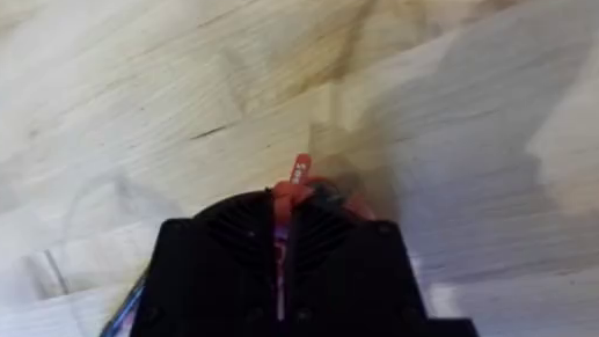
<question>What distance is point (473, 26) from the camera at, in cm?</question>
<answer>about 21.9 cm</answer>
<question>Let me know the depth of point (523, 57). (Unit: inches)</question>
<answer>about 8.5 in</answer>
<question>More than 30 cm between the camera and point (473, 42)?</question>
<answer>nope</answer>
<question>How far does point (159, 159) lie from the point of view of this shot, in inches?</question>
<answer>about 12.2 in</answer>
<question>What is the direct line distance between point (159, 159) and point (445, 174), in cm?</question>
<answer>about 19.8 cm</answer>
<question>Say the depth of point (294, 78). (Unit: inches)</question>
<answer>about 10.2 in</answer>
